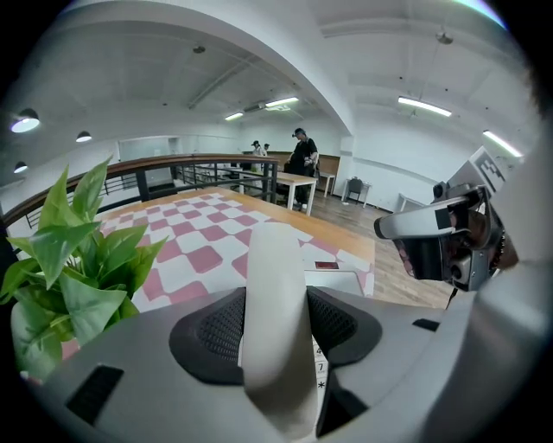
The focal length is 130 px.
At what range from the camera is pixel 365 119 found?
292.5cm

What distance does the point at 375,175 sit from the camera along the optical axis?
3359 mm

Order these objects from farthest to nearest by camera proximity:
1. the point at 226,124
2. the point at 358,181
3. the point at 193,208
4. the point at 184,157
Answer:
the point at 226,124 → the point at 358,181 → the point at 184,157 → the point at 193,208

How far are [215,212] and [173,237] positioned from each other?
20.2 centimetres

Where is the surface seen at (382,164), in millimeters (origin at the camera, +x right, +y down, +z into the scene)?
(3269, -1787, 3133)

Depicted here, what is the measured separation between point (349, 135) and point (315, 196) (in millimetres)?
2238

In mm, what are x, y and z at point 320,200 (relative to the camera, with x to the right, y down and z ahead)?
(1320, -677, 3702)

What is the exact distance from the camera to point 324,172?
441.5cm

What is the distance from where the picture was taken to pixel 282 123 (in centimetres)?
460.0

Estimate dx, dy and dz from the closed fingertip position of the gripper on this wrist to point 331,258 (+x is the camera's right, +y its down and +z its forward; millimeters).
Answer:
(134, 36, 200)

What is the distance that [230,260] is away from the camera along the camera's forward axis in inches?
10.80

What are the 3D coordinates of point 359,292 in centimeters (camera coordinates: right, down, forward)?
(12.0, 10.0, 15.5)

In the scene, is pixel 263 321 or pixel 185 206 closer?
pixel 263 321

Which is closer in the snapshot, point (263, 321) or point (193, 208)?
point (263, 321)

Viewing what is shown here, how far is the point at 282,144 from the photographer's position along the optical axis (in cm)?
494.4

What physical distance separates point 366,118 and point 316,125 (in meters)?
1.731

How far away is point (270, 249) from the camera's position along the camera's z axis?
4.17 inches

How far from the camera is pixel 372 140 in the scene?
119.68 inches

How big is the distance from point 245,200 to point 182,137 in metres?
6.331

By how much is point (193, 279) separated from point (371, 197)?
4813 mm

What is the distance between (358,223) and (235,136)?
684.6 cm

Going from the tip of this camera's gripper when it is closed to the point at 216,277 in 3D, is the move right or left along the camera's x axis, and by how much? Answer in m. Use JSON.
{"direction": "left", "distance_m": 0.122}

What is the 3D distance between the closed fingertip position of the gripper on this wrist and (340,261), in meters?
0.250

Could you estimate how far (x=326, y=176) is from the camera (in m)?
4.014

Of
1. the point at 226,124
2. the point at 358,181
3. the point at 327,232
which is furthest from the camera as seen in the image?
the point at 226,124

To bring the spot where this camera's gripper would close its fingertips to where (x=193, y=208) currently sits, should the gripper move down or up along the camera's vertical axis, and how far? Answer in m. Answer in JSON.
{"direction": "up", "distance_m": 0.115}
